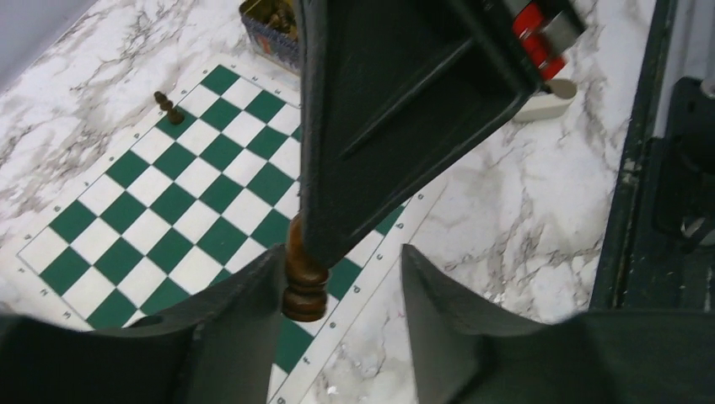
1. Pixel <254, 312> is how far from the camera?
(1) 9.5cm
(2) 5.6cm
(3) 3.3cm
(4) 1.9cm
(1)
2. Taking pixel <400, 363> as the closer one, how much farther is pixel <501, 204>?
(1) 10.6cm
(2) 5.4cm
(2)
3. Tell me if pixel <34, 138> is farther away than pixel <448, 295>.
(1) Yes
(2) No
(1)
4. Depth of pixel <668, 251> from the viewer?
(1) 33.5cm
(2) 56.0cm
(1)
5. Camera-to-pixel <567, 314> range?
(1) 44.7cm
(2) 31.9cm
(2)
